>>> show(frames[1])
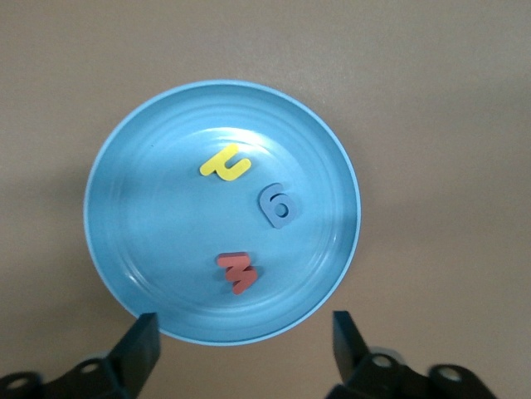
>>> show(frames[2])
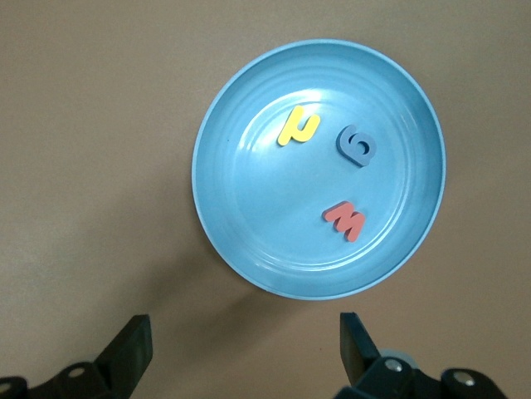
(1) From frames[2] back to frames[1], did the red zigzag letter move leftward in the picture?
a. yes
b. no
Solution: a
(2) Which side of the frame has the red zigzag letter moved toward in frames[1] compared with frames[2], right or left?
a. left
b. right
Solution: a
